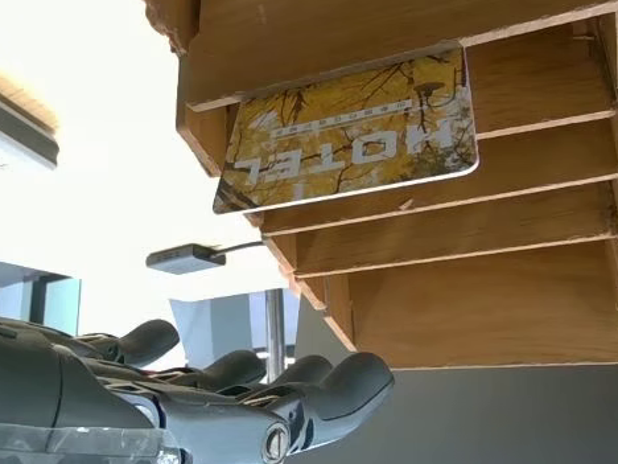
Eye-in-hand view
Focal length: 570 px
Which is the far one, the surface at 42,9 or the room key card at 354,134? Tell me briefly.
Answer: It would be the surface at 42,9.
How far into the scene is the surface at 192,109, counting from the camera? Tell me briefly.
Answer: I'd say 15.3cm.
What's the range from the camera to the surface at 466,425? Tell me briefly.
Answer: Looks like 33.7cm.
